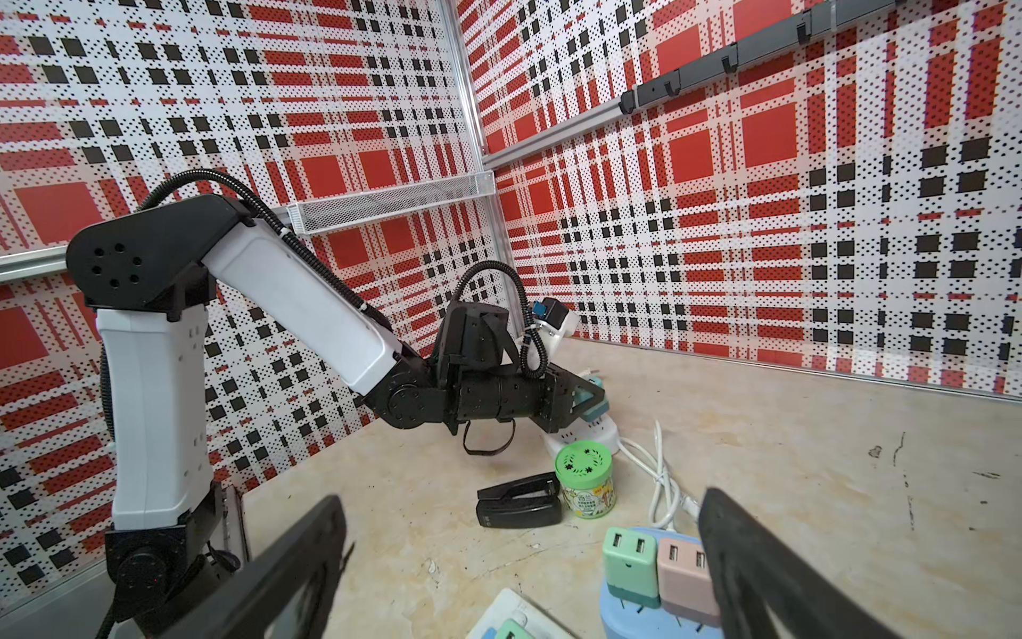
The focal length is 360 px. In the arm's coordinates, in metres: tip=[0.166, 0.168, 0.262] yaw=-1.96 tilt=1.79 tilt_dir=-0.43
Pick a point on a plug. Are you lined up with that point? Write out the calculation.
Plug: at (629, 547)
Going straight down, the gripper lands: below the image
Gap right in the image ≈ 0.053 m
Gap up in the image ≈ 0.153 m
Image right, in the arm's axes = (cos(yaw), sin(yaw)) = (cos(-1.96), sin(-1.96)) = (-0.379, -0.925)
Image up, in the arm's axes = (-sin(yaw), cos(yaw)) = (0.925, -0.379)
Move = gap right × image right + gap up × image up = 0.053 × (-0.379, -0.925) + 0.153 × (0.925, -0.379) = (0.121, -0.107) m
Goal = tip + move = (0.166, 0.168) + (0.121, -0.107) = (0.287, 0.061) m
Distance to move = √(0.121² + (-0.107)²) = 0.162 m
Lined up (within 0.02 m)? 0.162 ≥ 0.02, so no
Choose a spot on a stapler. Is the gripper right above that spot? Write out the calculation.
Stapler: at (516, 504)
Going straight down, the gripper lands: below the image
Gap right in the image ≈ -0.049 m
Gap up in the image ≈ 0.273 m
Image right, in the arm's axes = (cos(yaw), sin(yaw)) = (cos(-1.96), sin(-1.96)) = (-0.379, -0.925)
Image up, in the arm's axes = (-sin(yaw), cos(yaw)) = (0.925, -0.379)
Move = gap right × image right + gap up × image up = -0.049 × (-0.379, -0.925) + 0.273 × (0.925, -0.379) = (0.271, -0.058) m
Goal = tip + move = (0.166, 0.168) + (0.271, -0.058) = (0.437, 0.110) m
Distance to move = √(0.271² + (-0.058)²) = 0.277 m
Lined up (within 0.02 m)? 0.277 ≥ 0.02, so no
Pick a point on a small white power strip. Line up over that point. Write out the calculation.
Small white power strip: at (594, 431)
Going straight down, the gripper lands: below the image
Gap right in the image ≈ 0.064 m
Gap up in the image ≈ 0.363 m
Image right, in the arm's axes = (cos(yaw), sin(yaw)) = (cos(-1.96), sin(-1.96)) = (-0.379, -0.925)
Image up, in the arm's axes = (-sin(yaw), cos(yaw)) = (0.925, -0.379)
Move = gap right × image right + gap up × image up = 0.064 × (-0.379, -0.925) + 0.363 × (0.925, -0.379) = (0.312, -0.197) m
Goal = tip + move = (0.166, 0.168) + (0.312, -0.197) = (0.478, -0.029) m
Distance to move = √(0.312² + (-0.197)²) = 0.369 m
Already lined up (within 0.02 m)? 0.369 ≥ 0.02, so no
